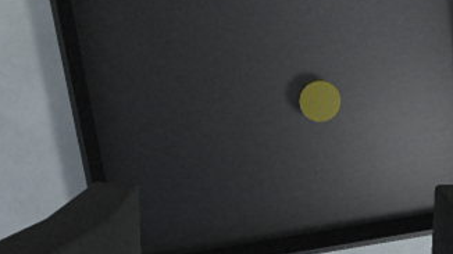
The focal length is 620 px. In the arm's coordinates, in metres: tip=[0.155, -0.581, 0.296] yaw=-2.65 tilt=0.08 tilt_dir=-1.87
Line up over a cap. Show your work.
Cap: pixel (318, 100)
Spot straight below the gripper: (260, 88)
Gap right in the image ≈ 0.041 m
Gap up in the image ≈ -0.006 m
Image right, in the arm's axes = (cos(yaw), sin(yaw)) = (cos(-2.65), sin(-2.65)) = (-0.882, -0.472)
Image up, in the arm's axes = (-sin(yaw), cos(yaw)) = (0.472, -0.882)
Move = gap right × image right + gap up × image up = 0.041 × (-0.882, -0.472) + (-0.006) × (0.472, -0.882) = (-0.039, -0.014) m
Goal = tip + move = (0.155, -0.581) + (-0.039, -0.014) = (0.116, -0.595) m
Length of the move = √((-0.039)² + (-0.014)²) = 0.041 m
Lined up before the move (within 0.02 m)? 0.041 ≥ 0.02, so no
